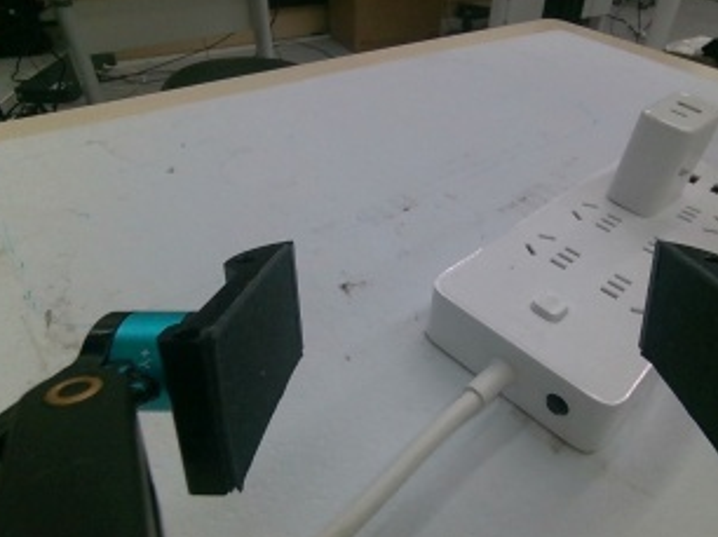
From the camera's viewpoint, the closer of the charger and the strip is the strip.
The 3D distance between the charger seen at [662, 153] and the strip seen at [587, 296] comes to 3.5 in.
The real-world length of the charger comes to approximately 2.5 in.
